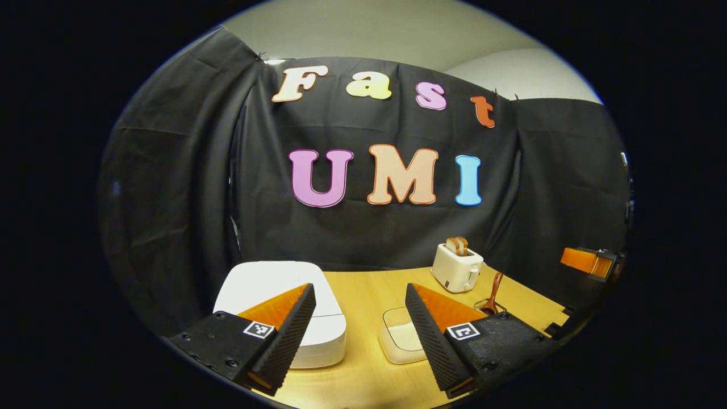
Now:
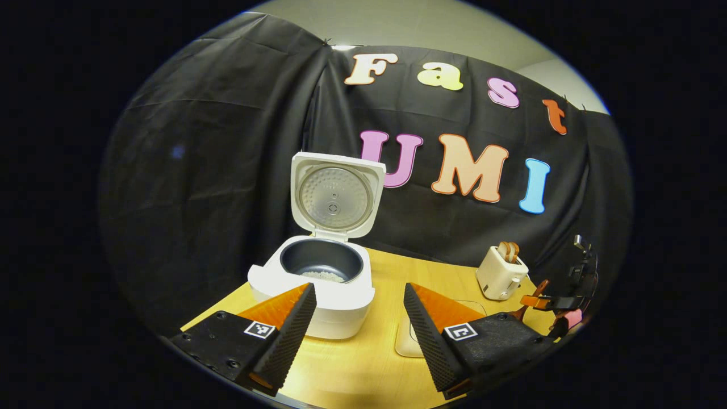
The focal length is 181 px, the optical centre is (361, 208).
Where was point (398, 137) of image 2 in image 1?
[328, 154]
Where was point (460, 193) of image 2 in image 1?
[397, 201]
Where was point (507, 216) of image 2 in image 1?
[446, 213]
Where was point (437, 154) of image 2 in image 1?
[369, 166]
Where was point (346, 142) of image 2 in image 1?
[275, 166]
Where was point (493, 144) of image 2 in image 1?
[422, 147]
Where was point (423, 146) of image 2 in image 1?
[354, 160]
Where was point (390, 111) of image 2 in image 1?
[318, 127]
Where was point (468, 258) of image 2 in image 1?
[418, 259]
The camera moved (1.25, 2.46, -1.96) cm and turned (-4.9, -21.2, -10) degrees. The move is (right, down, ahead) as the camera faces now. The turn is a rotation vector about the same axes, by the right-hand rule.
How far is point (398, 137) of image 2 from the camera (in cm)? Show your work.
In image 1: (328, 154)
Lens distortion: too large to triangulate
Estimated depth ≈ 73.7 cm
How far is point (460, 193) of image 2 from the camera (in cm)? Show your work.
In image 1: (397, 201)
Lens distortion: too large to triangulate
Estimated depth ≈ 71.0 cm
